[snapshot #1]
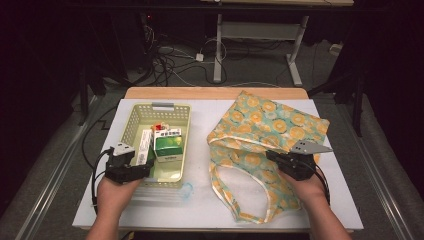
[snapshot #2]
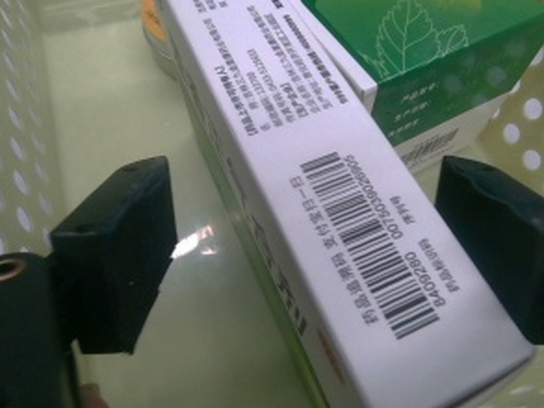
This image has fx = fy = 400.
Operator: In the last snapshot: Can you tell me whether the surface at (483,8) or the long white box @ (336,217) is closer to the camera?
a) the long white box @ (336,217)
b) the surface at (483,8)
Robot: a) the long white box @ (336,217)
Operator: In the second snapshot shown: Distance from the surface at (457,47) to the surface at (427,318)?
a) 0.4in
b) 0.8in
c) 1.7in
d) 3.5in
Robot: d) 3.5in
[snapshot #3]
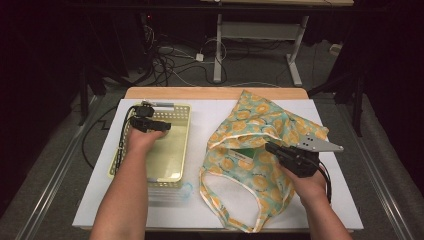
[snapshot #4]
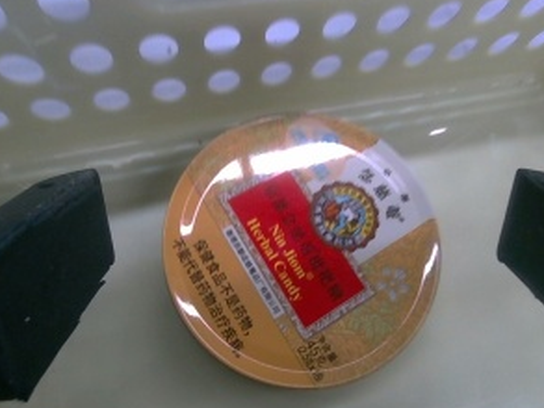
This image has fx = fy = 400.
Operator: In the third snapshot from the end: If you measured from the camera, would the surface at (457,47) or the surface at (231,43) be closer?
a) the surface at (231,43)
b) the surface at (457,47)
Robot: a) the surface at (231,43)
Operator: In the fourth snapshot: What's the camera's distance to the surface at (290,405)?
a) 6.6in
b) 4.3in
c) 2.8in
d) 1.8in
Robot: b) 4.3in
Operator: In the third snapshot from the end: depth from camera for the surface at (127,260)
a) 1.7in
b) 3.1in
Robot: b) 3.1in
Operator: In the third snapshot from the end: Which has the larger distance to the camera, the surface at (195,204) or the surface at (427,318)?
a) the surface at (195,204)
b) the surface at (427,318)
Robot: a) the surface at (195,204)
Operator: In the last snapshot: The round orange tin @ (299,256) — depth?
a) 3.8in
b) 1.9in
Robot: a) 3.8in
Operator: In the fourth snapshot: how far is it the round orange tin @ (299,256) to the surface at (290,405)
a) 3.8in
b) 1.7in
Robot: b) 1.7in
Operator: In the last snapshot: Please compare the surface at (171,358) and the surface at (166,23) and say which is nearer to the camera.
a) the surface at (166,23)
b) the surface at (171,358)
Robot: a) the surface at (166,23)
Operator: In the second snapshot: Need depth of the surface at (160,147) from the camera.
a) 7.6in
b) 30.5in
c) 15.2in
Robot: a) 7.6in
